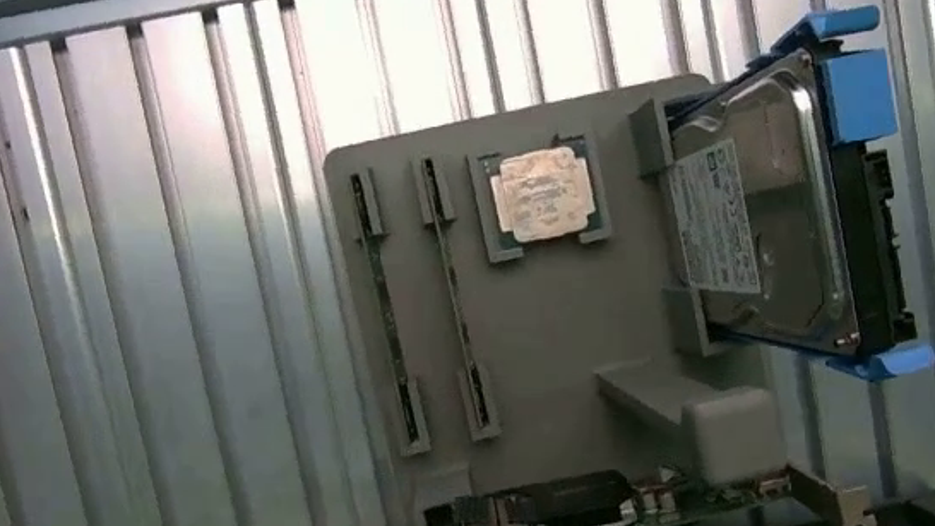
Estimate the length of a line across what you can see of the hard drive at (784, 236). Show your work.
Actual size ~ 10.1 cm
Edges: (758, 70), (803, 348)
Size in pixels = sqrt((803 - 758)**2 + (348 - 70)**2) = 282 px
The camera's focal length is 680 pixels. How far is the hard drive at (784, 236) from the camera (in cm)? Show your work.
Depth = focal length * actual size / size in pixels = 680 * 10.1 / 282 = 24.4 cm
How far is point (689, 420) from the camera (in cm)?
22.9
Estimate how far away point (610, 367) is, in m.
0.356
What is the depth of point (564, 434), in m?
0.356
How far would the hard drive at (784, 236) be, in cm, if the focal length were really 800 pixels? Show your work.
Depth = focal length * actual size / size in pixels = 800 * 10.1 / 282 = 28.7 cm
